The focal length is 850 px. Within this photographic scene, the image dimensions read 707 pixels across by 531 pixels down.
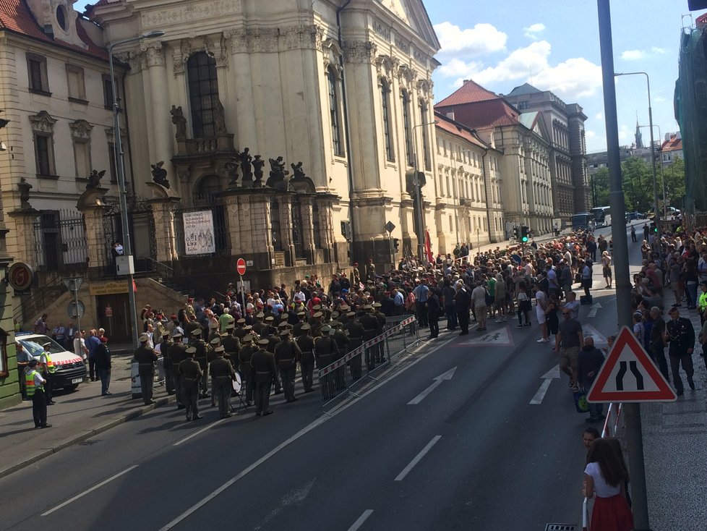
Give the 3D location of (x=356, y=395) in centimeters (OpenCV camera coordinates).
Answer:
(5, 275, 1798)

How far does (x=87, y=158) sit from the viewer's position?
41219 mm

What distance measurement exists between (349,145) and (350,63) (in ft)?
15.3

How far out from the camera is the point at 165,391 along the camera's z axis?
21531 millimetres

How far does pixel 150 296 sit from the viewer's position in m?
30.4

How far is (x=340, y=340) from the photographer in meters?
19.5

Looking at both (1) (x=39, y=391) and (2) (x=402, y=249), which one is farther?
(2) (x=402, y=249)

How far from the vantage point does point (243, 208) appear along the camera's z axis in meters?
31.9

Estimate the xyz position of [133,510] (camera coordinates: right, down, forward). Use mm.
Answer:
(-2861, 3181, 11039)

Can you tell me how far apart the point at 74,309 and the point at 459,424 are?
41.6 ft

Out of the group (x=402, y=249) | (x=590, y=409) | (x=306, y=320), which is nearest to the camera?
(x=590, y=409)

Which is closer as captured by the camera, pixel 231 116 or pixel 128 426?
pixel 128 426

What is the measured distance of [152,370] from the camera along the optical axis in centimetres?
1941

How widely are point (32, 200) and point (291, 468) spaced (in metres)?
28.2

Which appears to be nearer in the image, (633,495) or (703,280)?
(633,495)

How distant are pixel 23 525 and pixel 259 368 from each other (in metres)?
6.67

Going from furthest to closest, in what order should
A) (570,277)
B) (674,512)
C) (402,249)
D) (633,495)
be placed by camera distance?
1. (402,249)
2. (570,277)
3. (674,512)
4. (633,495)

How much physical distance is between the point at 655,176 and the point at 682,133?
4858mm

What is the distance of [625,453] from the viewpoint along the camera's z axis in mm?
11508

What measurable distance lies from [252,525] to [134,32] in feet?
130

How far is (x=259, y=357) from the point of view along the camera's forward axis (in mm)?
17141

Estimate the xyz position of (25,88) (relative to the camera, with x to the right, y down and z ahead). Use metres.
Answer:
(-14.31, -7.71, 37.06)

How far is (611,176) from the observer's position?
28.7 ft
